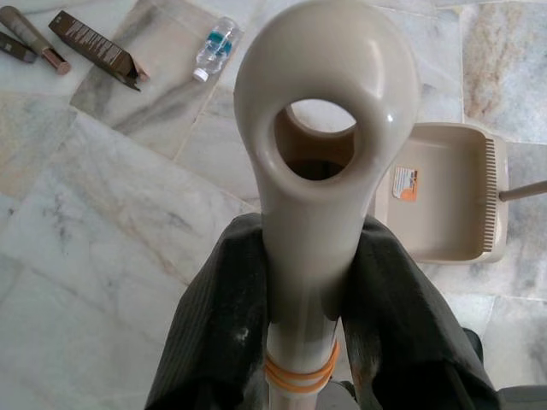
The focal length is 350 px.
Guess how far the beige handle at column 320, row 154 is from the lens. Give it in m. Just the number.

0.065

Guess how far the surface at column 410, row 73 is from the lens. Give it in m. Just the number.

0.067

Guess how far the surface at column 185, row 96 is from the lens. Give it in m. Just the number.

0.708

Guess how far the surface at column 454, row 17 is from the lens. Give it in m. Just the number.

0.742

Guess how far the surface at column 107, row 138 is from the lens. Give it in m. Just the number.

0.701

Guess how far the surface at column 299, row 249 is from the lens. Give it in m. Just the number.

0.067

